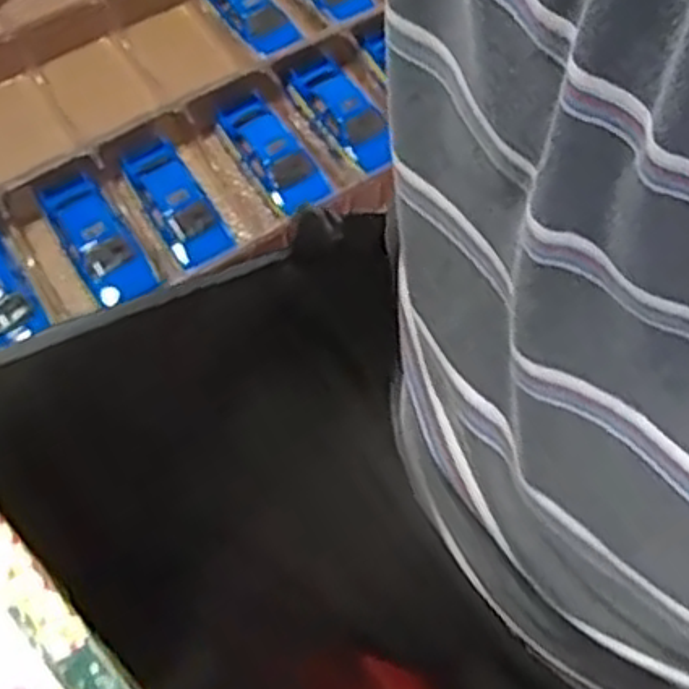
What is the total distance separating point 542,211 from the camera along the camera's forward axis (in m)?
0.273

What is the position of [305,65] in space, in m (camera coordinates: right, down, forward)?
(-0.034, -0.240, 0.806)

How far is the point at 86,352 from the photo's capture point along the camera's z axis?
51.8 cm

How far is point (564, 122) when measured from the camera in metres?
0.250

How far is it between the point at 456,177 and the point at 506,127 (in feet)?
0.150

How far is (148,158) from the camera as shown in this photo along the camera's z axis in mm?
764

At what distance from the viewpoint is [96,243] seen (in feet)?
2.395

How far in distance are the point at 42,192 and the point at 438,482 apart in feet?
1.514

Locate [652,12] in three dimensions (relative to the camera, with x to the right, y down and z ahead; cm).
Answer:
(7.3, -7.9, 21.9)

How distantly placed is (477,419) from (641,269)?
10.3 centimetres

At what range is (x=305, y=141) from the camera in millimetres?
775

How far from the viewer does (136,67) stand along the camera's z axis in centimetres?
82.2

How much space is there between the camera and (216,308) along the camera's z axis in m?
0.524

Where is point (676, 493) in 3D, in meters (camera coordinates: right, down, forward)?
(0.109, 0.047, 0.328)

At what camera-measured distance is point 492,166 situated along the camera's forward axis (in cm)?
30.1

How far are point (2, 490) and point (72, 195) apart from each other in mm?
343
